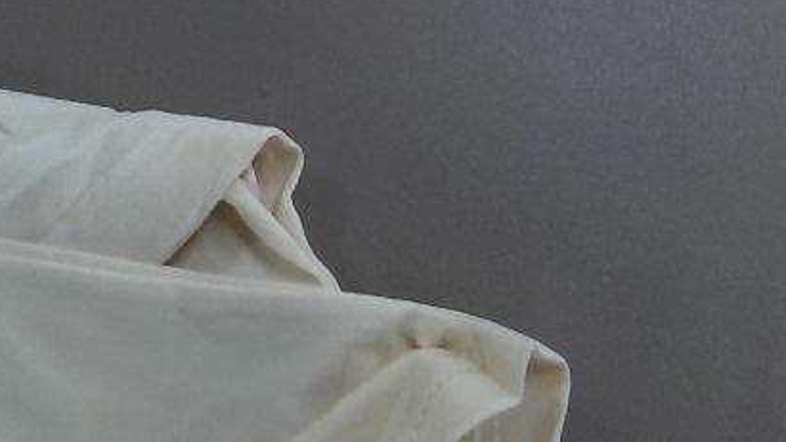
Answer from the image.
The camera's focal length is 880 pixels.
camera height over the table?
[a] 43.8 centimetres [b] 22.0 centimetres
b

